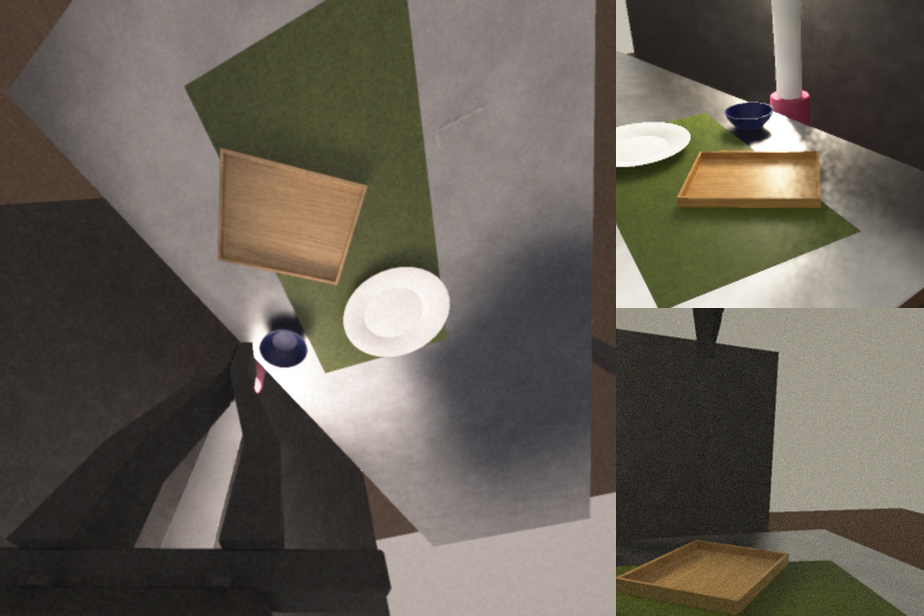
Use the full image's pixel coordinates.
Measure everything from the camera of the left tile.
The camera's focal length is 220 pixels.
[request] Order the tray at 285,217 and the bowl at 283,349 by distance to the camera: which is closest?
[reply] The tray.
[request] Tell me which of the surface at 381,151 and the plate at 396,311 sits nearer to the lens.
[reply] The surface at 381,151.
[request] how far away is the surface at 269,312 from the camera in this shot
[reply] About 445 mm.
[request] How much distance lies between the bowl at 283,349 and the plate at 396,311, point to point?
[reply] About 247 mm.
